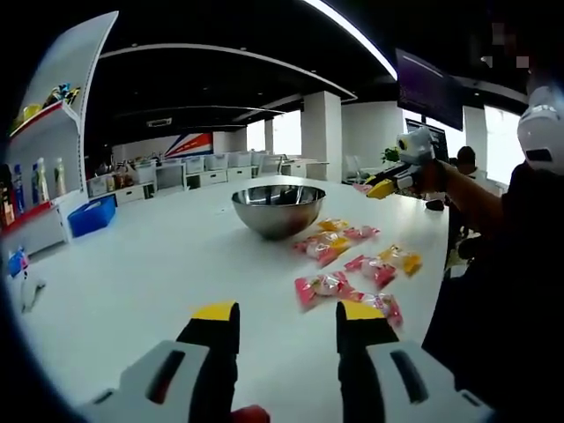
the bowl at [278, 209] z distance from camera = 30.4 cm
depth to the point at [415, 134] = 28.2 cm
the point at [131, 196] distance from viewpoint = 162.0 cm
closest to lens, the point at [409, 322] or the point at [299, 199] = the point at [409, 322]
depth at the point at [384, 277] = 23.0 cm
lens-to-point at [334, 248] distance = 31.7 cm
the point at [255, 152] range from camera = 273.4 cm
